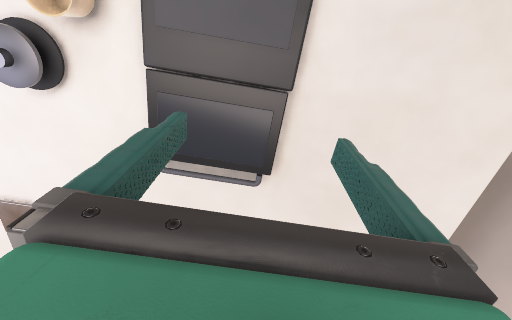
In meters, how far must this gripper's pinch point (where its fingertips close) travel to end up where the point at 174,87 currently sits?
0.407

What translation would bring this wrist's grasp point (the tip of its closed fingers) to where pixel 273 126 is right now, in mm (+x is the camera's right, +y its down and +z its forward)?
(37, -61, 365)

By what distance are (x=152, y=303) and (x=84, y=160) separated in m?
0.771

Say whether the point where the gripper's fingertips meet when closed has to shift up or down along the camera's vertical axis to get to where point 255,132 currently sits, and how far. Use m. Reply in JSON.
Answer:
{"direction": "up", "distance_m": 0.047}

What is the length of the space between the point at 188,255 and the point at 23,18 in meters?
0.727

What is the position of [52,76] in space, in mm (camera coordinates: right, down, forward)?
(-469, -192, 551)

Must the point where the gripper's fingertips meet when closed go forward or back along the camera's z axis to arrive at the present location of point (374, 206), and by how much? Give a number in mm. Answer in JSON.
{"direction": "back", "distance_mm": 74}

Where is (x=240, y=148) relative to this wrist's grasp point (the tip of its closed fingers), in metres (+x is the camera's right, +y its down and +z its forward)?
(-0.043, -0.010, 0.390)

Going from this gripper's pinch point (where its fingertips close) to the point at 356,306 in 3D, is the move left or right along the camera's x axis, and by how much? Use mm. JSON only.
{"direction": "right", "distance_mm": 19}

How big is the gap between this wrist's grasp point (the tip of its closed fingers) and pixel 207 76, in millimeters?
387

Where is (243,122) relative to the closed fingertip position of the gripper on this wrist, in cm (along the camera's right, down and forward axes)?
(-3.4, -7.0, 35.9)

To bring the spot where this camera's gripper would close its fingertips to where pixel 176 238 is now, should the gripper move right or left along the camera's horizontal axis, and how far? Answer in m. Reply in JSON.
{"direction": "left", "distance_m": 0.027}

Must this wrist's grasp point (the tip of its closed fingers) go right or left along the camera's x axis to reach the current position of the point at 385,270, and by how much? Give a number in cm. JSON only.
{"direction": "right", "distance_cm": 3.2}

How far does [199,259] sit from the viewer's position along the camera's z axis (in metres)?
0.063

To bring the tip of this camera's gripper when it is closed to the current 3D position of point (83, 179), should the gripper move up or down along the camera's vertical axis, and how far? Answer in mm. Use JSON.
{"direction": "down", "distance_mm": 27}

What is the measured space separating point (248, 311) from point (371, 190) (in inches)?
4.42

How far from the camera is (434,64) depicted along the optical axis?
53.1 cm

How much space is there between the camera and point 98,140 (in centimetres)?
64.0

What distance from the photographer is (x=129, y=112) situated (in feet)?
1.977

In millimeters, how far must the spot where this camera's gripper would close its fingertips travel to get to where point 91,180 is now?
133
